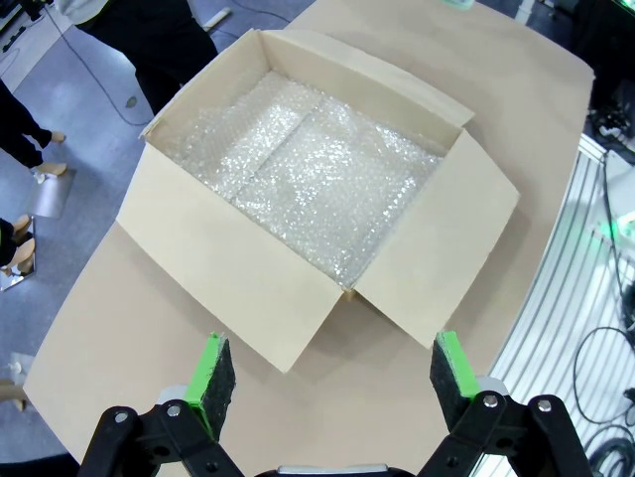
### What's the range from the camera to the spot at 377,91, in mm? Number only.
472

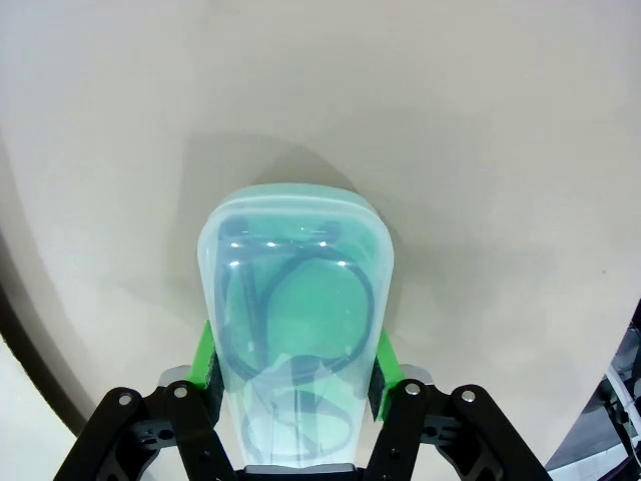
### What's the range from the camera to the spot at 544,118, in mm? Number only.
107

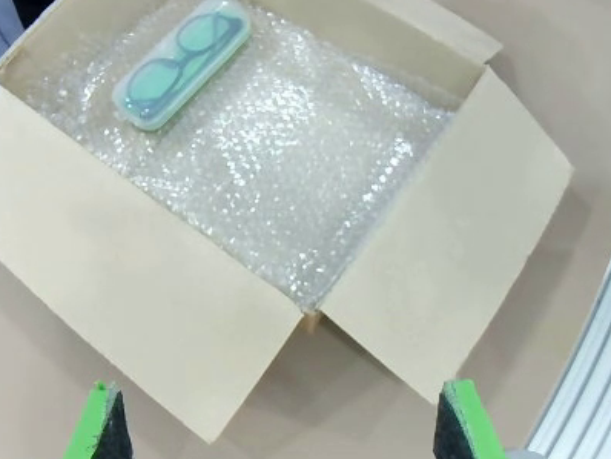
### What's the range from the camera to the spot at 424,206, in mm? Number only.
396

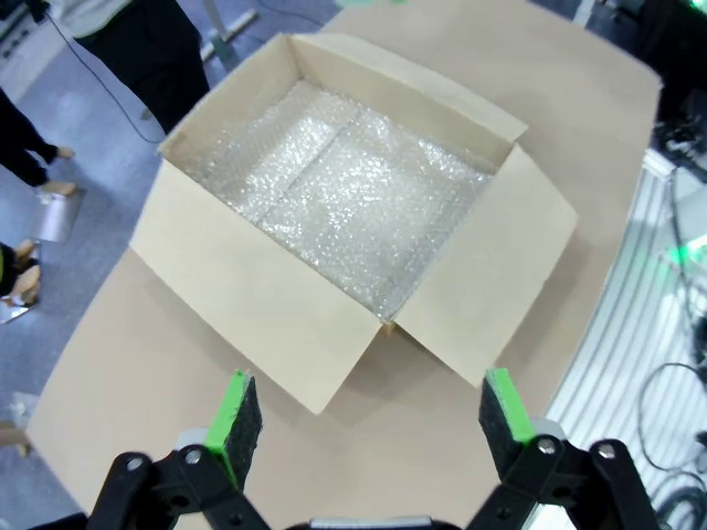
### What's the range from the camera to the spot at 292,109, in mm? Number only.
563

